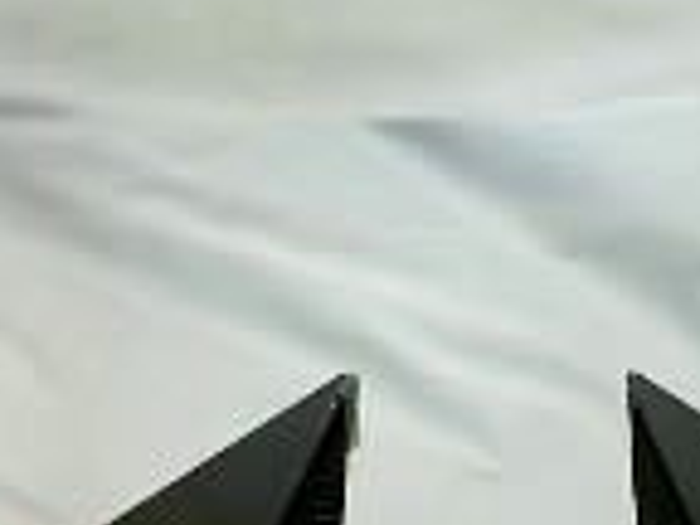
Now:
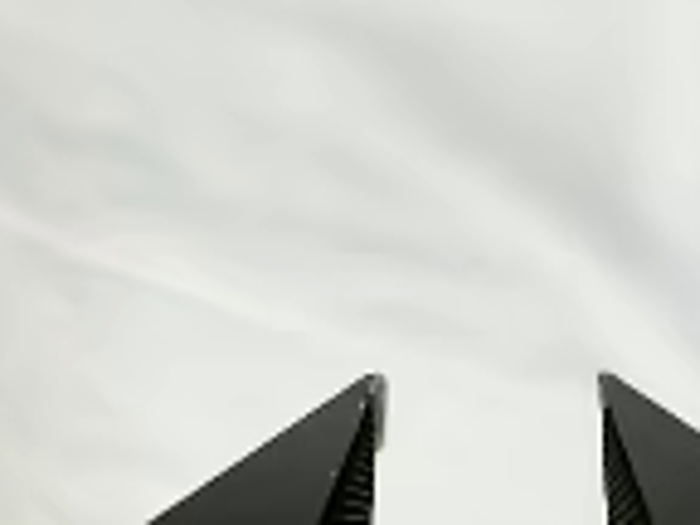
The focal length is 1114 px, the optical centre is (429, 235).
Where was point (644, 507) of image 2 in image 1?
on the gripper
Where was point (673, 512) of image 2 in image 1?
on the gripper
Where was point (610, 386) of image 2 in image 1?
on the gripper
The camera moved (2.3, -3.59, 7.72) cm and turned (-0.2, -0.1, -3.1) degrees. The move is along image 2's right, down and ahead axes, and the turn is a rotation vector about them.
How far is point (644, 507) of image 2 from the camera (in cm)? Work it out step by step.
In image 1: it moves with the camera, so can't triangulate
Depth by eye ≈ 13.2 cm
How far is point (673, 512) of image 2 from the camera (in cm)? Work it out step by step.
In image 1: it moves with the camera, so can't triangulate
Depth by eye ≈ 12.2 cm
